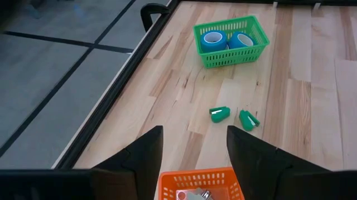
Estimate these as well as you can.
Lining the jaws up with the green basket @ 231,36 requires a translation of 112 mm right and 56 mm up.
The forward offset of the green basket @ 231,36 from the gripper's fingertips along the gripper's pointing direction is 358 mm.
